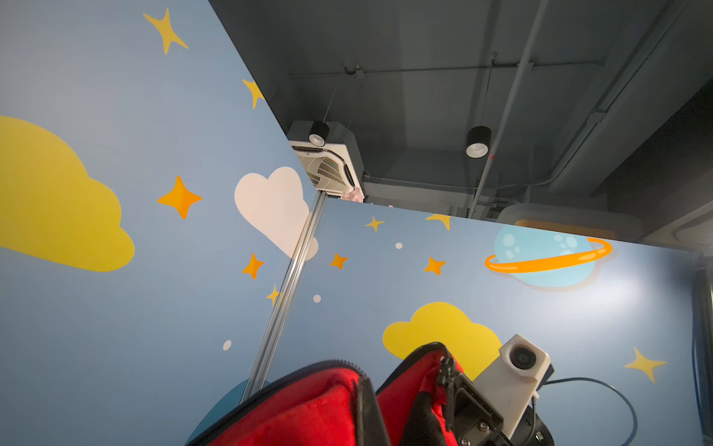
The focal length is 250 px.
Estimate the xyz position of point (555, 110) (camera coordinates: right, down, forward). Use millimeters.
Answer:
(1844, -1142, 2244)

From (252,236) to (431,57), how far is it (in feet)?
7.70

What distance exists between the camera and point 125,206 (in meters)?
0.37

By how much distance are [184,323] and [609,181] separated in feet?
11.36

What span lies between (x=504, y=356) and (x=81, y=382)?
56.3cm

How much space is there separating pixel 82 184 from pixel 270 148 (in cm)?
37.1

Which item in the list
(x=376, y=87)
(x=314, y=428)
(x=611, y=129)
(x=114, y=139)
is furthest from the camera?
(x=376, y=87)

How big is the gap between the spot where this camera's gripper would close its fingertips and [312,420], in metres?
0.02

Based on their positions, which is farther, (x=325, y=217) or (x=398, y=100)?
(x=398, y=100)

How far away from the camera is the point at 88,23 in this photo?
30.0 centimetres

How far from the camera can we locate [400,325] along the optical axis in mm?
700

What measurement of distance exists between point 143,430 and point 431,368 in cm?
56.6

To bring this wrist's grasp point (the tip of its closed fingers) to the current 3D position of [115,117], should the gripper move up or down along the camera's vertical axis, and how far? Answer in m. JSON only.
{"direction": "up", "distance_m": 0.216}

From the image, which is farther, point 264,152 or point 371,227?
point 371,227

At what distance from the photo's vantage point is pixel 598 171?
212.1 cm

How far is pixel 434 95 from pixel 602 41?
1.16 metres

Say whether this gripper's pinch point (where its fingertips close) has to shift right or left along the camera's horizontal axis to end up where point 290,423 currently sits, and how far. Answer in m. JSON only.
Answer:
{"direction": "left", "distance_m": 0.019}

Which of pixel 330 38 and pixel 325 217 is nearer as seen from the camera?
pixel 325 217

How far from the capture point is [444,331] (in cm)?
66.8

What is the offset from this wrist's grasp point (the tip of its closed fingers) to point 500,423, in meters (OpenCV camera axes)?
(0.122, 0.081, 0.106)

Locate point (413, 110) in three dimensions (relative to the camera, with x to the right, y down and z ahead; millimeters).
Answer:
(660, -1339, 2633)

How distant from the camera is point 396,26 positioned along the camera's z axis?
2033 millimetres

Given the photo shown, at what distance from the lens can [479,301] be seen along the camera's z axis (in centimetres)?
67.0

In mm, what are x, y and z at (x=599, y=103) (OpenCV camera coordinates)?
(1892, -1024, 1900)

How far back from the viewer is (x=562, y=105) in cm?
219.0

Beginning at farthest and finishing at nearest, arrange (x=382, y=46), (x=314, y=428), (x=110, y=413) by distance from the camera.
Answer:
(x=382, y=46), (x=110, y=413), (x=314, y=428)

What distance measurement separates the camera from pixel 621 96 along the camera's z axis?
5.448 feet
